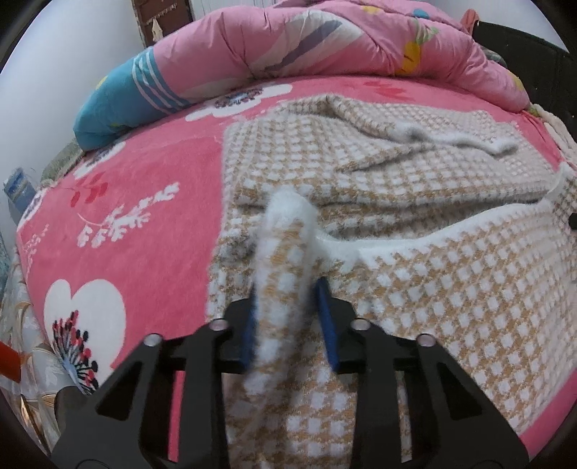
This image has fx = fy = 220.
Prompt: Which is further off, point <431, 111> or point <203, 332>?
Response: point <431, 111>

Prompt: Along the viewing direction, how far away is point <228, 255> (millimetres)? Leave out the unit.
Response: 130

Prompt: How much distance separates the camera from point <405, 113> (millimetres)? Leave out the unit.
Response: 202

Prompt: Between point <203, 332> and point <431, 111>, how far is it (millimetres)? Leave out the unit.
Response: 312

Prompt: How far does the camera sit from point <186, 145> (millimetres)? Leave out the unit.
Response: 301

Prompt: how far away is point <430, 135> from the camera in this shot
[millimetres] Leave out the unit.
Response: 158

